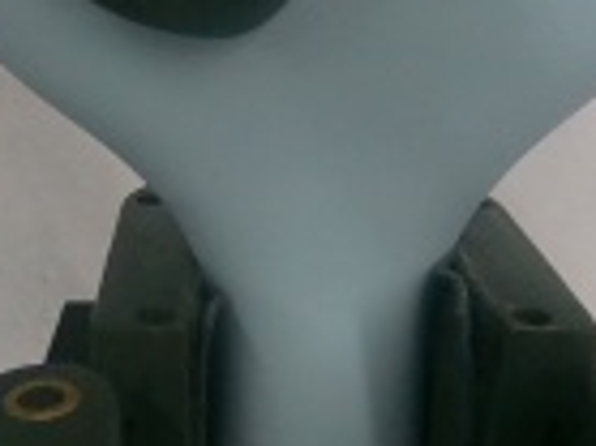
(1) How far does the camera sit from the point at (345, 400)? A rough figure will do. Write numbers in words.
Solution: Eighty-eight millimetres
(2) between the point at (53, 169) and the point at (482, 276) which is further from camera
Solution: The point at (53, 169)
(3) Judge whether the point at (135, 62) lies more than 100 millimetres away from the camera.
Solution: No
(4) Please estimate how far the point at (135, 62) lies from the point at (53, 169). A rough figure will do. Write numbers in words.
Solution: Ninety-five millimetres
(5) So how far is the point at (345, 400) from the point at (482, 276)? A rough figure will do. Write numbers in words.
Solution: Seventeen millimetres
